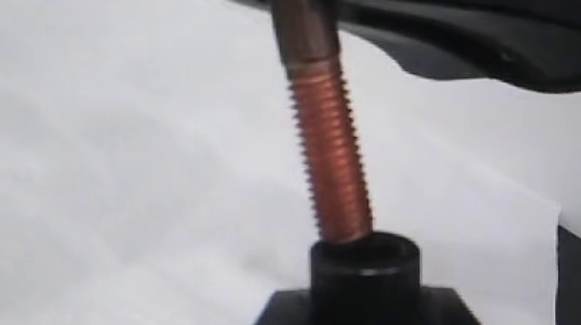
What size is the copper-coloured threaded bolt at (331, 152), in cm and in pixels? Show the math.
Physical size ≈ 2.7 cm
Endpoints: (314, 61), (349, 242)
Size in pixels = √((349 − 314)² + (242 − 61)²) = 184 px
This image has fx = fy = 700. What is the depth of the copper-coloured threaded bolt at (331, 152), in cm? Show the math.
Depth = focal length × physical size ÷ size in pixels = 700 × 2.7 ÷ 184 = 10.3 cm
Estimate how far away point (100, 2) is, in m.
0.657
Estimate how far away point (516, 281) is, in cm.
56.8
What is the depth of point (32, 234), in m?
0.418
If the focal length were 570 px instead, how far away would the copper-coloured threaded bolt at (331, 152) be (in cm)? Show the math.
Depth = focal length × physical size ÷ size in pixels = 570 × 2.7 ÷ 184 = 8.4 cm
